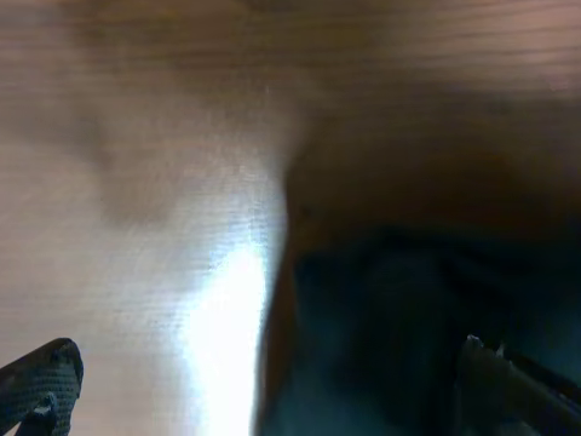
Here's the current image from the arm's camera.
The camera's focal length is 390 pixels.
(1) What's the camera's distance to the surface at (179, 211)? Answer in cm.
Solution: Estimated at 14.2 cm.
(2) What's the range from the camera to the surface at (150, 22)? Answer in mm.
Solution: Close to 123 mm.
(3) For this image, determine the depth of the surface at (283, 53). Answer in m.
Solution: The surface at (283, 53) sits about 0.130 m away.
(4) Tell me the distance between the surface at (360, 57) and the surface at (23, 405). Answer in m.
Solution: 0.132 m
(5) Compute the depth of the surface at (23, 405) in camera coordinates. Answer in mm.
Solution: Its depth is about 71 mm.
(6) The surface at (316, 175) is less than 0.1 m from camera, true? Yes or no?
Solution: No
